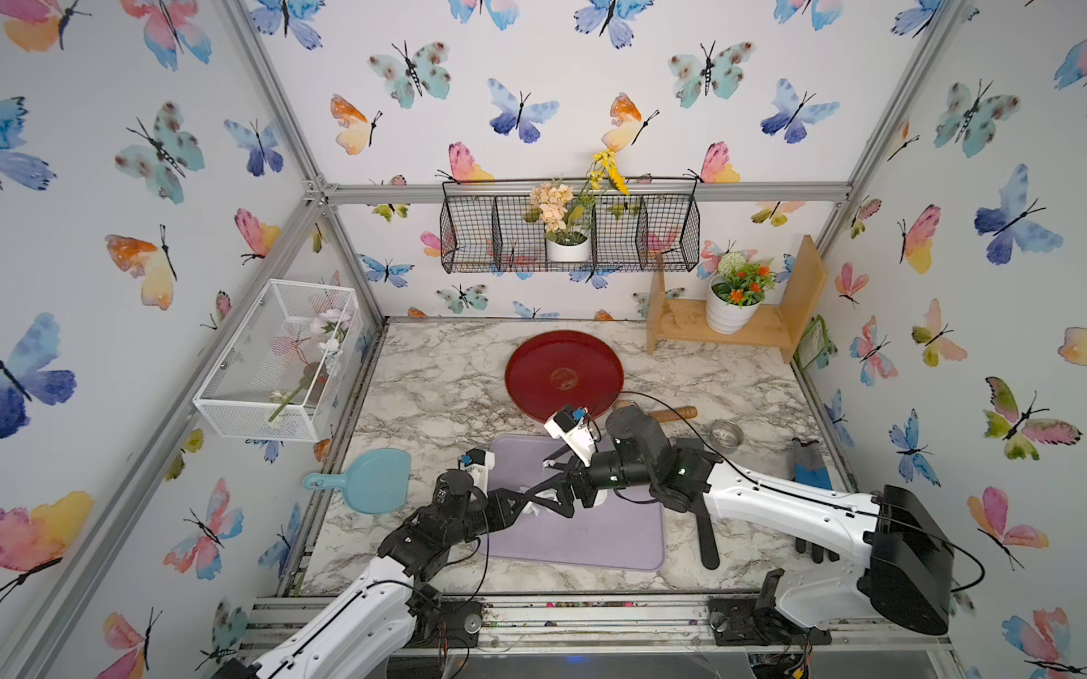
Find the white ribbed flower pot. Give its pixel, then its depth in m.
(723, 318), 1.059 m
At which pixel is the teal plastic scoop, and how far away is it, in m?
(375, 480), 0.926 m
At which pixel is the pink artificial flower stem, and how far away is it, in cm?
(331, 351), 72.0 cm
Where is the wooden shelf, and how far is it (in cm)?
(685, 322), 113.0 cm
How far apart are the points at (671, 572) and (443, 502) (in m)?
0.469
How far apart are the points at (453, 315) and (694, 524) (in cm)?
85.2
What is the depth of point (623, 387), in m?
1.064
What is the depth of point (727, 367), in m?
1.129
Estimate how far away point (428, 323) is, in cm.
124.2
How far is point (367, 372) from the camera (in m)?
1.175
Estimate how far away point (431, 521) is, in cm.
63.9
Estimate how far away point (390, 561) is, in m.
0.583
